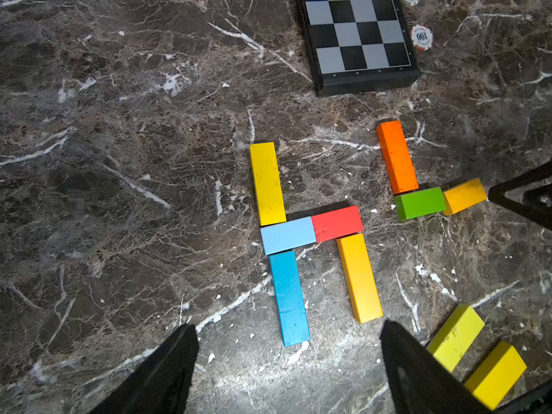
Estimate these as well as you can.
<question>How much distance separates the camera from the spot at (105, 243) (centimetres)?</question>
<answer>25.4</answer>
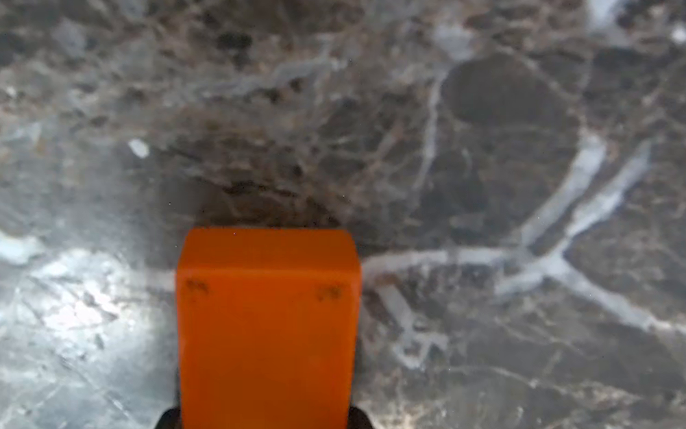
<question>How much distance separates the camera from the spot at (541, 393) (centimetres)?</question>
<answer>11.4</answer>
